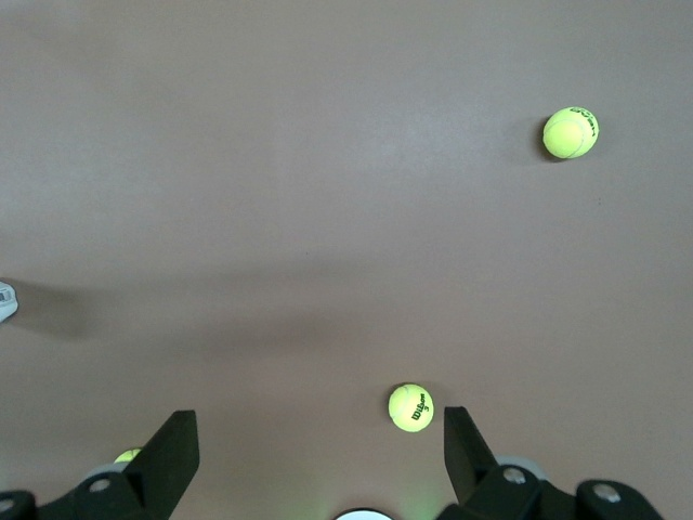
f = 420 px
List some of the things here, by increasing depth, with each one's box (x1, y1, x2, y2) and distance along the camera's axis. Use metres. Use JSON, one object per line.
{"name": "yellow tennis ball", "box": [544, 107, 599, 159], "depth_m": 0.544}
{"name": "yellow tennis ball", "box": [389, 384, 434, 432], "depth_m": 0.617}
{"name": "white plastic object", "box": [0, 282, 18, 323], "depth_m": 0.646}

